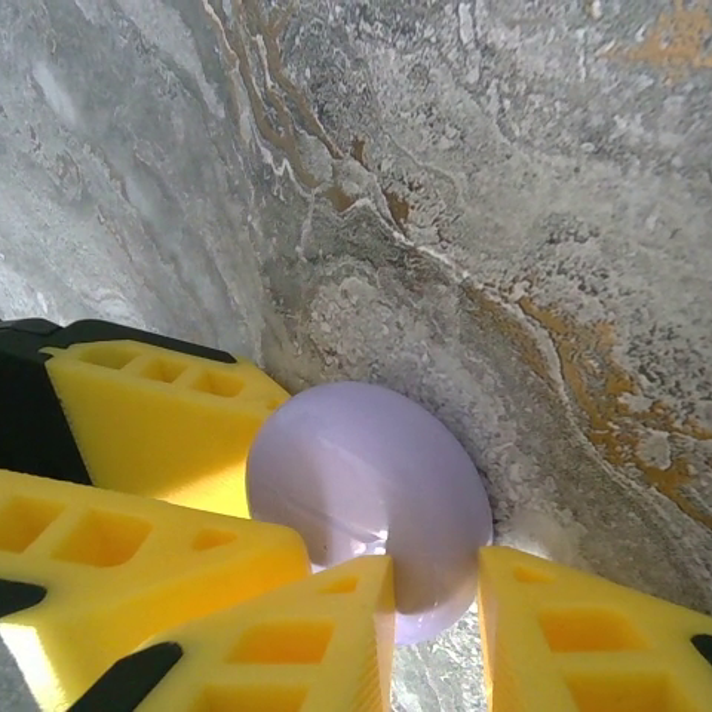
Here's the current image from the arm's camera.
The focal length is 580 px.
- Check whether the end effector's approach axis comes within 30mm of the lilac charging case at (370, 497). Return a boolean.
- true
